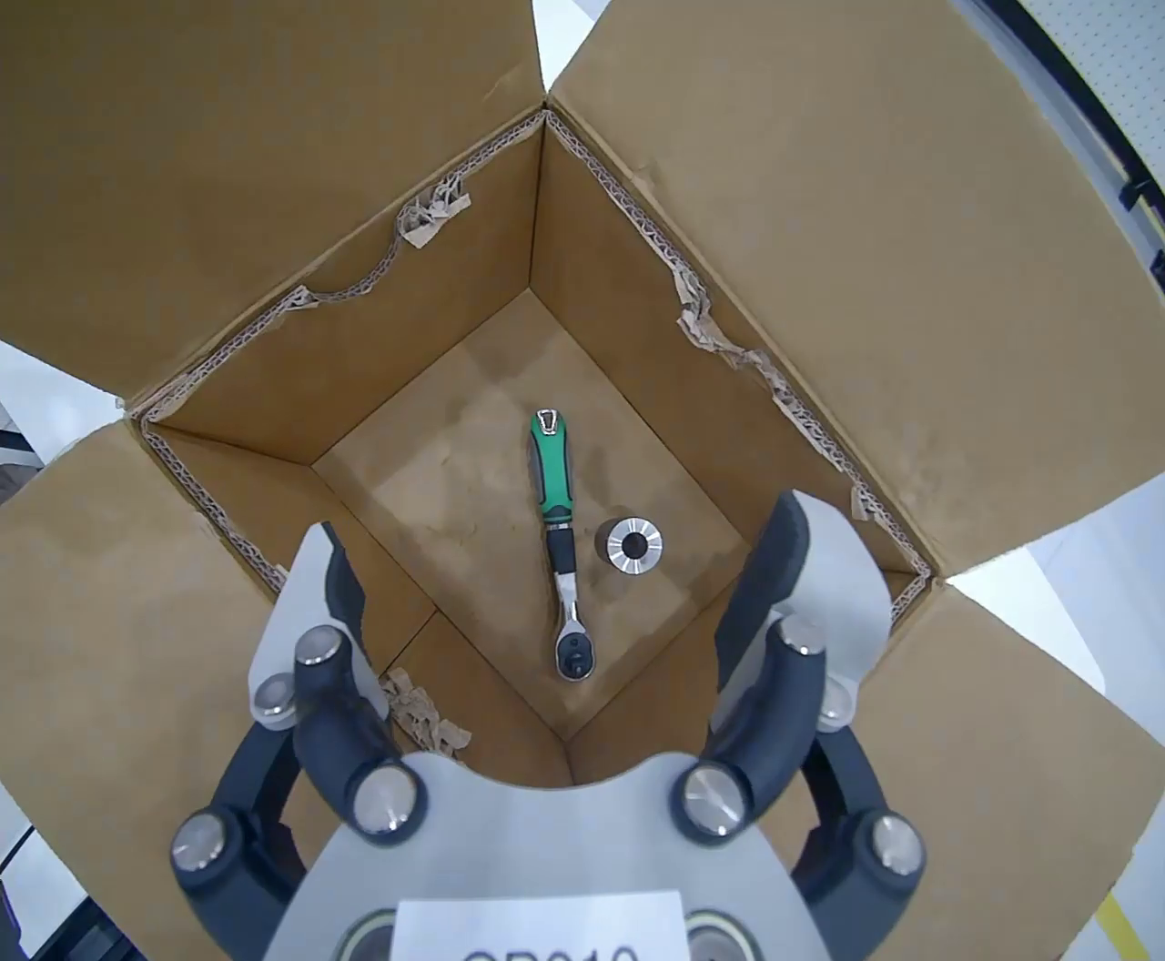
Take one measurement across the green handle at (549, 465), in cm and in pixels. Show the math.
Physical size ≈ 8.5 cm
Edges: (546, 410), (554, 523)
Apparent size = √((554 − 546)² + (523 − 410)²) = 113 px
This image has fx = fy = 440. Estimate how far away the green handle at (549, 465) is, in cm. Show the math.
Depth = focal length × physical size / apparent size = 440 × 8.5 / 113 = 33.1 cm
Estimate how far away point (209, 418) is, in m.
0.205
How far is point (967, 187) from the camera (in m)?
0.145
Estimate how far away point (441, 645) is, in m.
0.280
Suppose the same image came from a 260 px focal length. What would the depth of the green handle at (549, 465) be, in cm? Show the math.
Depth = focal length × physical size / apparent size = 260 × 8.5 / 113 = 19.6 cm
